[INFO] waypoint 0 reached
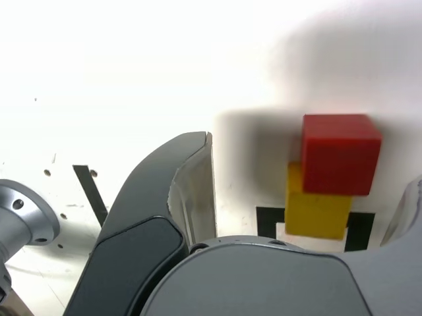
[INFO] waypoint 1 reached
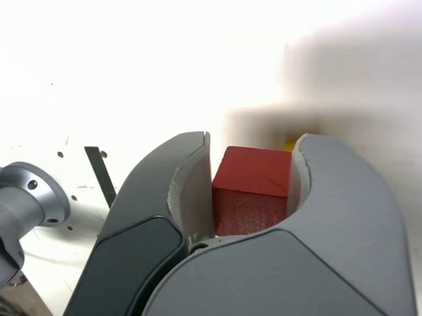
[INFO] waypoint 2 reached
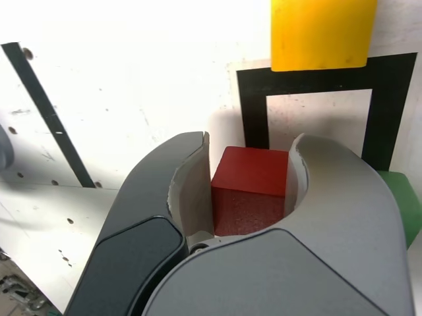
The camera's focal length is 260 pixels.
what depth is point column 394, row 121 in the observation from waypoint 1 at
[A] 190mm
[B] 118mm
A
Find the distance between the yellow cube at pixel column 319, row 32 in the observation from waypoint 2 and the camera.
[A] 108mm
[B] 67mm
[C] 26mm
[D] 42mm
A
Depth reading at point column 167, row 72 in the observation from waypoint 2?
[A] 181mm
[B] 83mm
A
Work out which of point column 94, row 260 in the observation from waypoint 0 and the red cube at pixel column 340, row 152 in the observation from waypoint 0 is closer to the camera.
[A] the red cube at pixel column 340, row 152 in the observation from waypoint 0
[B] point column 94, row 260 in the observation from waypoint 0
B
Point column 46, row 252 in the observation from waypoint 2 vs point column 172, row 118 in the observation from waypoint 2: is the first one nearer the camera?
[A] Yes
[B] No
B
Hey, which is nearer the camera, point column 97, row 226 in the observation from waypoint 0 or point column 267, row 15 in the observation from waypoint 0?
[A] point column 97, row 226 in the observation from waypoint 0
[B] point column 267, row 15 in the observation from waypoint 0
B
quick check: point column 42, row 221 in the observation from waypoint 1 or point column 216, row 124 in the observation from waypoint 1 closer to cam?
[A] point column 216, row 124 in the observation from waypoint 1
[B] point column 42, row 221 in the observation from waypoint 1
A
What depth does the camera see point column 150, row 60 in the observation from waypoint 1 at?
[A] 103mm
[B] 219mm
B
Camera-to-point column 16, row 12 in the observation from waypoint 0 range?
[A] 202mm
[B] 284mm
A
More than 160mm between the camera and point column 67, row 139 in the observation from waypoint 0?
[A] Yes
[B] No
A
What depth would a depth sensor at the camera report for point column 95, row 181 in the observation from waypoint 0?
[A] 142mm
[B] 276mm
B
